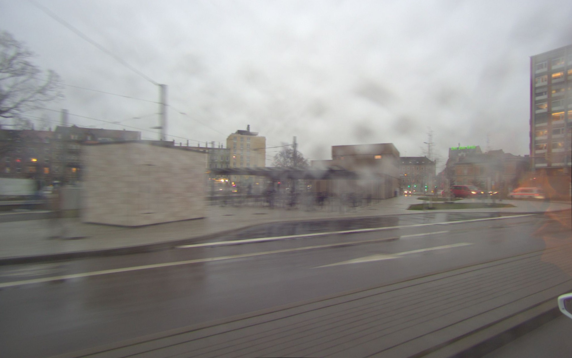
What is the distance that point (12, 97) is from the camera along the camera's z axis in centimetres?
3679

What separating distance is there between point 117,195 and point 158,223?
1.65 m

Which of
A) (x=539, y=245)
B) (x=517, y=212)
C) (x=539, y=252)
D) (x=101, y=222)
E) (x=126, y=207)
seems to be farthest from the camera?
(x=517, y=212)

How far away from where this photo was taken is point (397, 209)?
17.5 meters

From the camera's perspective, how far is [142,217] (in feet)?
33.5

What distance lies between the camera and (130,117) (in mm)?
9984

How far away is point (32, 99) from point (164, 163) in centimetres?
4361

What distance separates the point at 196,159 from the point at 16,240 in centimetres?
644

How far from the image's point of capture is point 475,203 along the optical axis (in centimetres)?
2531

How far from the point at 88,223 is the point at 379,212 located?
42.0 feet

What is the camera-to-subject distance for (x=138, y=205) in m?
10.1

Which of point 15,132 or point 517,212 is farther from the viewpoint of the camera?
point 15,132

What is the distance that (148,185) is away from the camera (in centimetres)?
1043

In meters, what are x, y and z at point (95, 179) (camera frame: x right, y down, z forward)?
(-6.98, -0.06, 10.62)

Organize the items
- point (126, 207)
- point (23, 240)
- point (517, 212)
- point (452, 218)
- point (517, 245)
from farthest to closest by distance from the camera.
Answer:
point (517, 212) > point (452, 218) > point (126, 207) > point (23, 240) > point (517, 245)

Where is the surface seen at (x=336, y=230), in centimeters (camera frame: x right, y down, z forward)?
(157, 155, 961)

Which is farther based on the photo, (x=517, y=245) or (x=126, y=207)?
(x=126, y=207)

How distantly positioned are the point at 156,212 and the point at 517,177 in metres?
74.7

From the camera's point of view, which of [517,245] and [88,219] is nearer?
[517,245]

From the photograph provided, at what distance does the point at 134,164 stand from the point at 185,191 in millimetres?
2537

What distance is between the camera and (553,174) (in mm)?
69560

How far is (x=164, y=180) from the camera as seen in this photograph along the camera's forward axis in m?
11.1

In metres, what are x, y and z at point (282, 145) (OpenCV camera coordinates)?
(-0.23, -1.49, 12.67)
